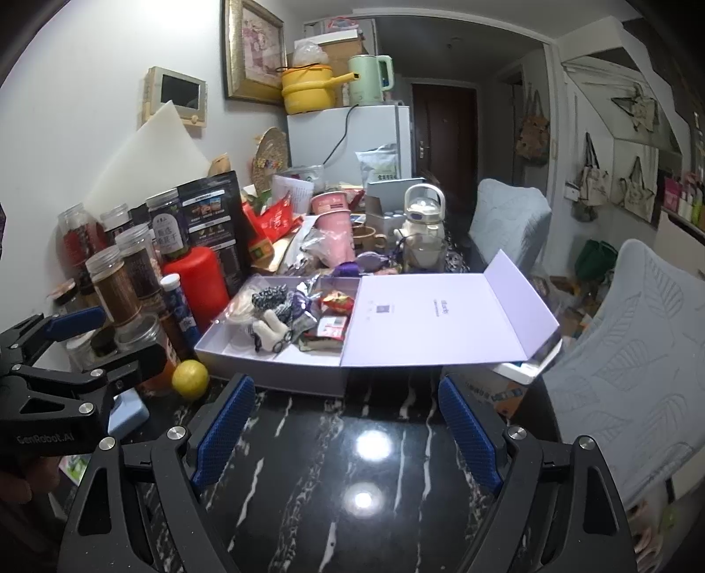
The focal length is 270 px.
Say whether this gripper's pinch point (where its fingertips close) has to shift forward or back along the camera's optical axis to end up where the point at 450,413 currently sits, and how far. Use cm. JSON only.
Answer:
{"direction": "back", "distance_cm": 2.5}

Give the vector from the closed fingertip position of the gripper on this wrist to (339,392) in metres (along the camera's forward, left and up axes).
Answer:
(0.206, 0.011, -0.081)

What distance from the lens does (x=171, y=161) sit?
48.6 cm

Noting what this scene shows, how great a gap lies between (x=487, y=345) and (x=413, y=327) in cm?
9.9

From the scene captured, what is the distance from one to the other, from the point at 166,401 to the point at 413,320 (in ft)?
1.277

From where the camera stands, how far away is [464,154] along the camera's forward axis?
315.3 cm

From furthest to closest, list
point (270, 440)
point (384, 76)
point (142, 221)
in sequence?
point (384, 76) → point (142, 221) → point (270, 440)

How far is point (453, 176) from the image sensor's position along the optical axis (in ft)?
11.063

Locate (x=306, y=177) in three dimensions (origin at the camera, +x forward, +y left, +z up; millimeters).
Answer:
(678, 111, 333)

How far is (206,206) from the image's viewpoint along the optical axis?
0.446 m

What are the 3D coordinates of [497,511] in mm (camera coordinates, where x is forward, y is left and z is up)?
(45, -38, -53)

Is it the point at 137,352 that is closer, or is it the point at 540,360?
the point at 137,352

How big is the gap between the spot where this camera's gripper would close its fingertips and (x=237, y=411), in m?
0.056

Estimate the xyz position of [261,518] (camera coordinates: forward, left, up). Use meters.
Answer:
(0.201, 0.088, -0.223)

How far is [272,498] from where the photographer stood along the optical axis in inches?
8.76

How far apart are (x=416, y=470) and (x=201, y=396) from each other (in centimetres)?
30.7

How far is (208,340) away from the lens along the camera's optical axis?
383mm

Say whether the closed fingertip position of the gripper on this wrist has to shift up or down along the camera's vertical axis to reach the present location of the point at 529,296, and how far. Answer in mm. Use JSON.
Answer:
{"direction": "up", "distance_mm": 42}

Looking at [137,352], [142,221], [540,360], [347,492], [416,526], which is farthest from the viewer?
[142,221]

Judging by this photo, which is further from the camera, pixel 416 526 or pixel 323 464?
pixel 323 464

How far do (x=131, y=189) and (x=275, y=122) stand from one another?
2.769 feet

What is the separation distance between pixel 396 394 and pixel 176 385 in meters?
0.301

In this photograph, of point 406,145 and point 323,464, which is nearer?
point 323,464

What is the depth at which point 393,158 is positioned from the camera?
2.450 feet

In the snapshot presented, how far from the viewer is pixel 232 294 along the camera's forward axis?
1.745 feet

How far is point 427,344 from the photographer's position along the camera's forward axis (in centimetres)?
31.2

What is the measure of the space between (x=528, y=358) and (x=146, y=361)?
1.150ft
